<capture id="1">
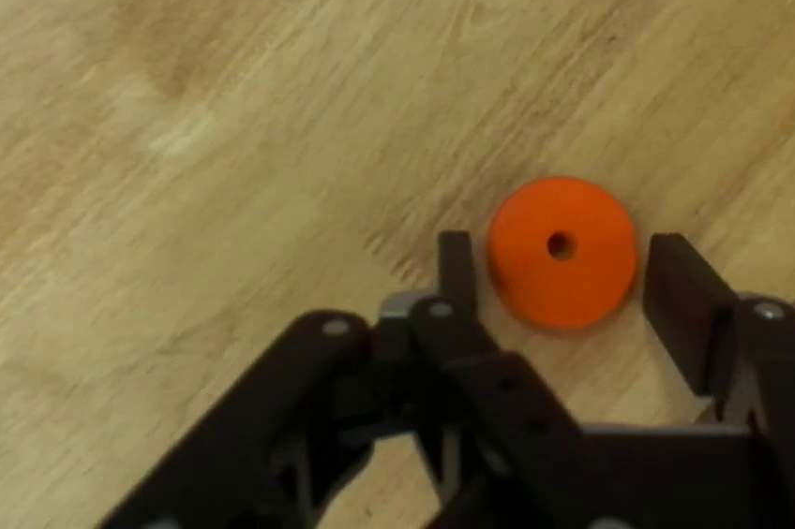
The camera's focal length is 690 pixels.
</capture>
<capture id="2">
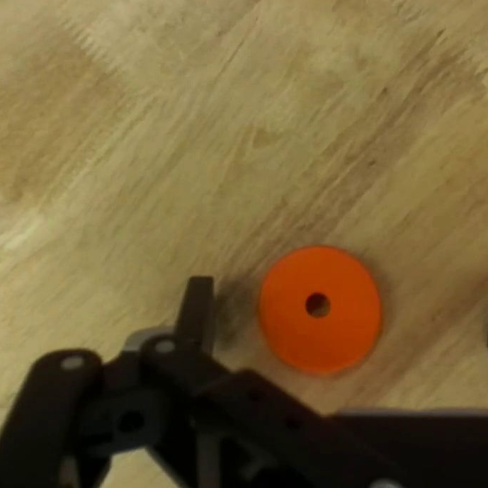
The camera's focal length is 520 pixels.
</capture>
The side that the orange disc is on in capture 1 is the right.
